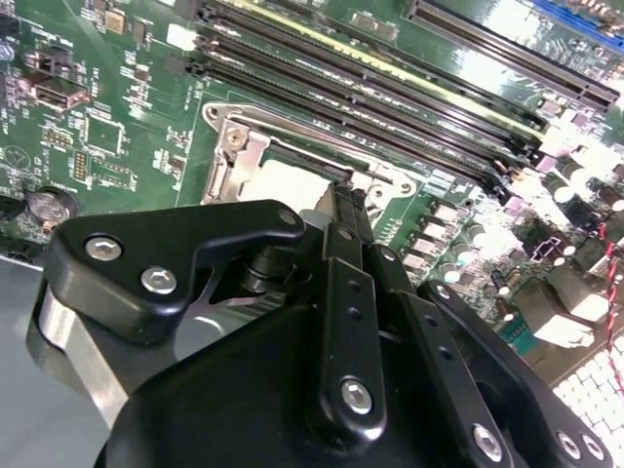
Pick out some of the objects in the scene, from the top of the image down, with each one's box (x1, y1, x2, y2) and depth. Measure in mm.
1. green motherboard: [0, 0, 624, 353]; 168 mm
2. red twisted wire: [599, 223, 624, 400]; 165 mm

